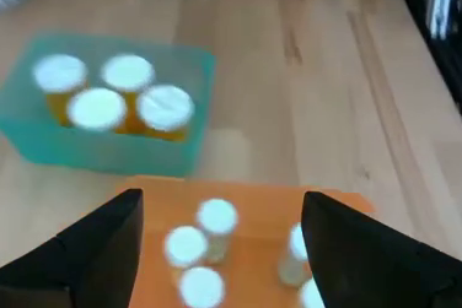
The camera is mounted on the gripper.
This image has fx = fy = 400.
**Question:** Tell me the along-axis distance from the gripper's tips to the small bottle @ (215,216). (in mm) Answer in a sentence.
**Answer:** Along the gripper's pointing direction, the small bottle @ (215,216) lies ahead of the fingertips by 145 millimeters.

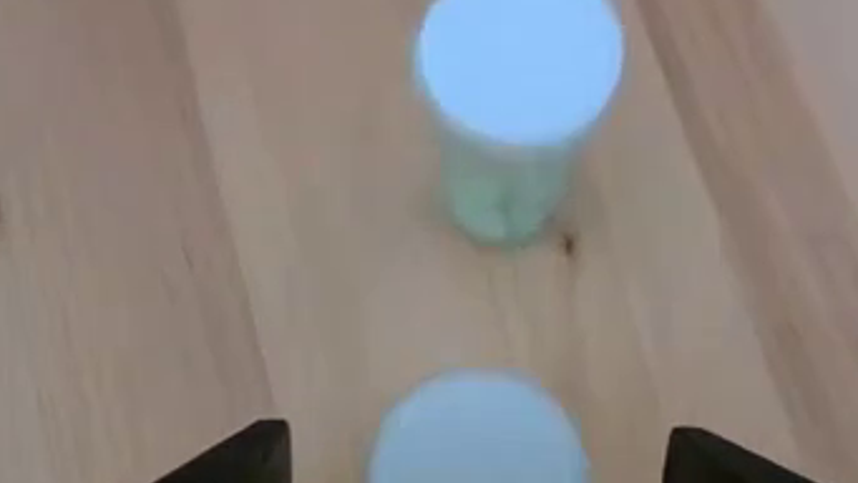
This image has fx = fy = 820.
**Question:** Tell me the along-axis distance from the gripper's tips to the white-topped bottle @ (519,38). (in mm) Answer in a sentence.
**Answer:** Along the gripper's pointing direction, the white-topped bottle @ (519,38) lies ahead of the fingertips by 16 millimeters.

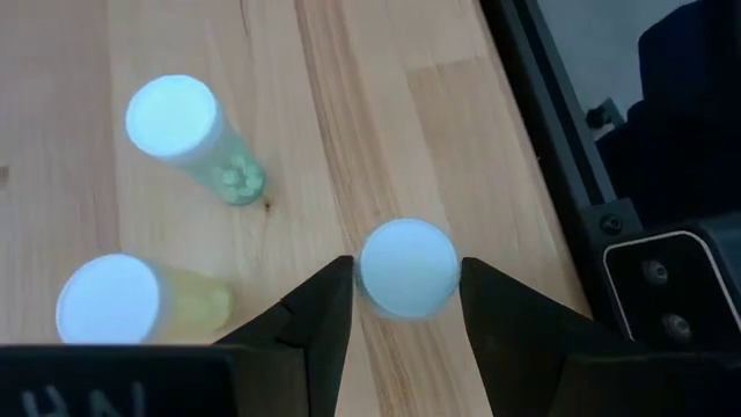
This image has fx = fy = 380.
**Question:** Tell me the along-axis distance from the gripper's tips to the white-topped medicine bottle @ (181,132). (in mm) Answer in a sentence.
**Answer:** Along the gripper's pointing direction, the white-topped medicine bottle @ (181,132) lies ahead of the fingertips by 15 millimeters.

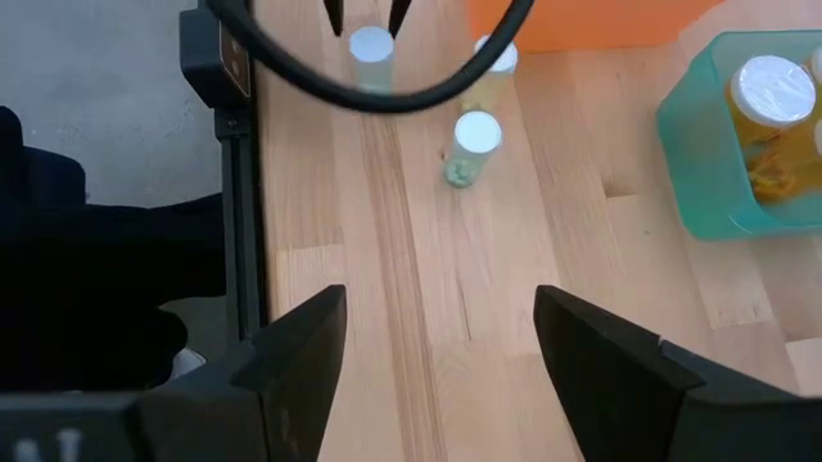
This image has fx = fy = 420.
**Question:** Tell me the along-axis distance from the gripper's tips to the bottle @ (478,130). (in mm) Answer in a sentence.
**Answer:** Along the gripper's pointing direction, the bottle @ (478,130) lies ahead of the fingertips by 150 millimeters.

